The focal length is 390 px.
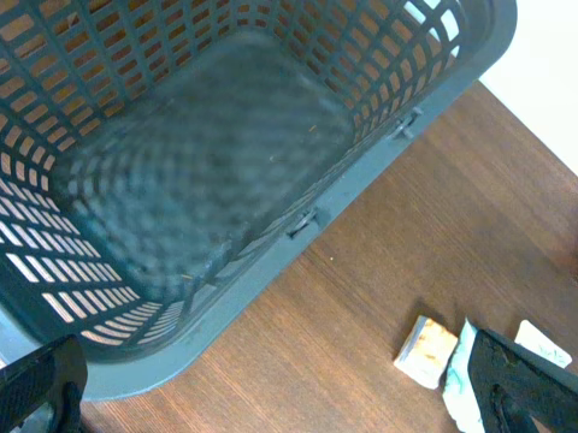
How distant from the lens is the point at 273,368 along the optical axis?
1.588ft

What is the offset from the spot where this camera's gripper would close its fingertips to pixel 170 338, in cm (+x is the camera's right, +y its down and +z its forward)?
(-6.2, 3.3, 11.7)

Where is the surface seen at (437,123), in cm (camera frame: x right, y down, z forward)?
(22.9, -14.4, 60.7)

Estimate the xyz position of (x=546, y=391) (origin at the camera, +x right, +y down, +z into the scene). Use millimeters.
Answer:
(46, 31, 70)

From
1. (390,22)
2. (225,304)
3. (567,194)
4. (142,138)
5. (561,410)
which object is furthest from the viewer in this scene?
(567,194)

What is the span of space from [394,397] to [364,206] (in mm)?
254

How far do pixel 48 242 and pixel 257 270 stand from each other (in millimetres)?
202

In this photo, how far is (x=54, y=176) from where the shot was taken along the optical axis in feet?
1.483

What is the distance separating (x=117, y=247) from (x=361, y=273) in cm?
31.3

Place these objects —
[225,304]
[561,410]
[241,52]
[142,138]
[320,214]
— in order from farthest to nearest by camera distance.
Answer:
[241,52] > [142,138] > [320,214] > [225,304] > [561,410]

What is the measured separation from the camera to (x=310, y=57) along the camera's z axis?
1.713ft

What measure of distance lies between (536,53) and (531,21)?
0.152ft

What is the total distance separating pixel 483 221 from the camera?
582 millimetres

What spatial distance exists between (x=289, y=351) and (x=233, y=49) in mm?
409

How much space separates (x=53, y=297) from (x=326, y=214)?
0.179m

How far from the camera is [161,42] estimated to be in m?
0.441

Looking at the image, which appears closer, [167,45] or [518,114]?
[167,45]

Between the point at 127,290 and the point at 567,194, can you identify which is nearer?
the point at 127,290

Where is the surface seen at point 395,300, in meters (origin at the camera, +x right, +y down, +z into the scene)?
(0.144, 0.113, 0.531)

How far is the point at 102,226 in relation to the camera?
0.458 meters

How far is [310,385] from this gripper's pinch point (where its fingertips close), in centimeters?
43.2

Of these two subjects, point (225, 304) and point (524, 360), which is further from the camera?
point (225, 304)

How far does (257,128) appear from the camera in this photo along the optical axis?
517mm

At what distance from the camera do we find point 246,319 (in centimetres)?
49.1

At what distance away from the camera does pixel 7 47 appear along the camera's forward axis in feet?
1.009

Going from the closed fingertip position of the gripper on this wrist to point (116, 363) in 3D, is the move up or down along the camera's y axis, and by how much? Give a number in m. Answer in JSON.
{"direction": "down", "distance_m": 0.043}

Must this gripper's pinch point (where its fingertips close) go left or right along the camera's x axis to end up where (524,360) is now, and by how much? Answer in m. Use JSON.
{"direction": "right", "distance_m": 0.050}
